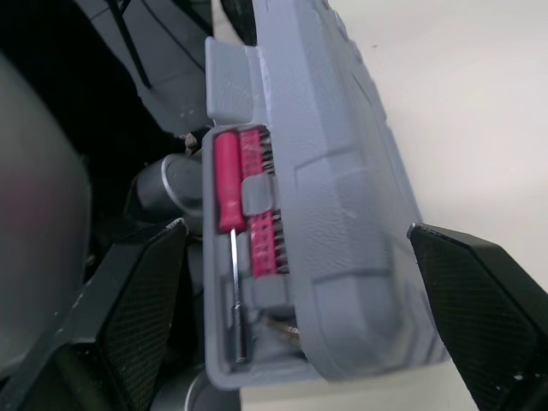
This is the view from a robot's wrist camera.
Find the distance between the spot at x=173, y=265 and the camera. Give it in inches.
3.5

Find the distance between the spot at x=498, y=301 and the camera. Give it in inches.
2.5

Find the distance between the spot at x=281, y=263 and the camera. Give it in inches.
8.6

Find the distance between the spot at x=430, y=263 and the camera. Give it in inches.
3.5

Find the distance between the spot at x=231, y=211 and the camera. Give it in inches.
9.4

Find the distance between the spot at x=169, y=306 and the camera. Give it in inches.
3.3

